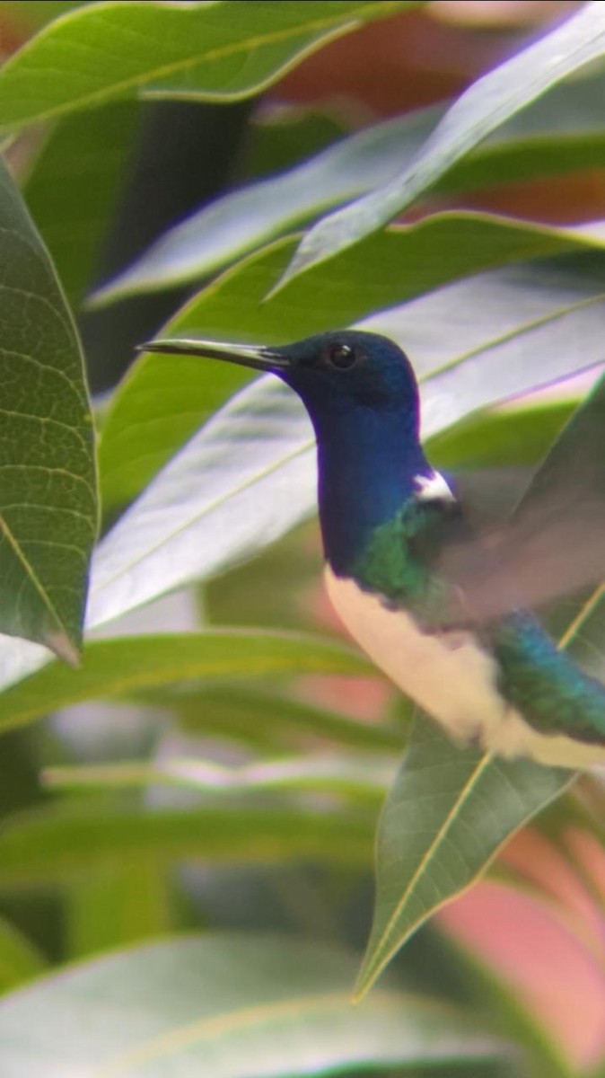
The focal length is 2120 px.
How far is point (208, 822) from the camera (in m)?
0.394
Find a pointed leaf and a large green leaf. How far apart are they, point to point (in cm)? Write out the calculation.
Pointed leaf: at (444, 831), depth ≈ 23.2 cm
Large green leaf: at (236, 778), depth ≈ 35.8 cm
Gap in the image plane ≈ 2.8 cm
Depth gap = 35.8 - 23.2 = 12.6 cm
Distance = sqrt(gap in the image plane^2 + depth gap^2) = sqrt(2.8^2 + 12.6^2) = 12.9 cm
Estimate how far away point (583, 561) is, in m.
0.189
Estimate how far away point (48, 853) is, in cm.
39.0
